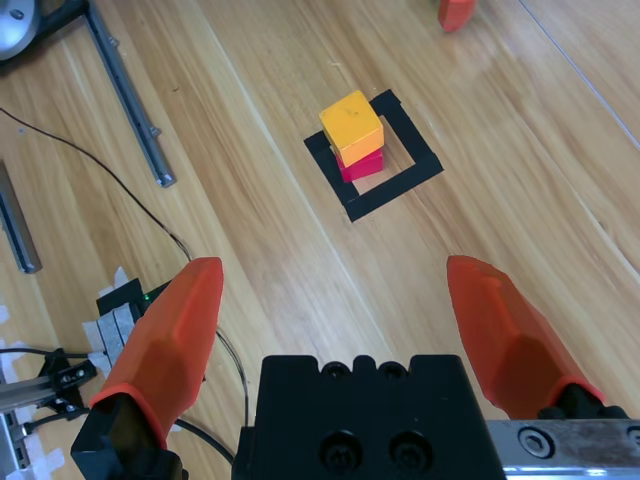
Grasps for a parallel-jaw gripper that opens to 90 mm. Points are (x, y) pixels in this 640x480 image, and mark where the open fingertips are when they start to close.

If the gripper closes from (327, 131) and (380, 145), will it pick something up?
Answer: No

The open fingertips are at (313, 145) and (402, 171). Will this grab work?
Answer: No

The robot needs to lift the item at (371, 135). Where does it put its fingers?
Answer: [[321, 152], [388, 121]]

